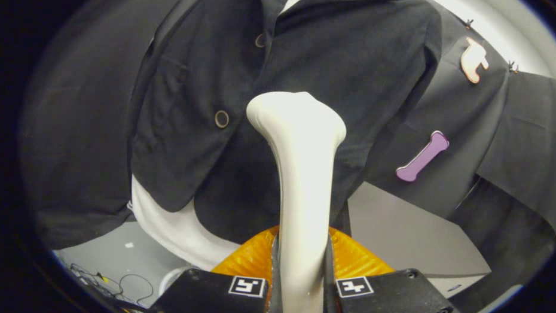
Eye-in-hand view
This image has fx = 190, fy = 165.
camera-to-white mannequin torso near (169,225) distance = 10.9 inches
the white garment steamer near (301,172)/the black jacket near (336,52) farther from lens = the black jacket
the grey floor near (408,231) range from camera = 10.8 inches
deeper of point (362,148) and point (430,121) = point (430,121)
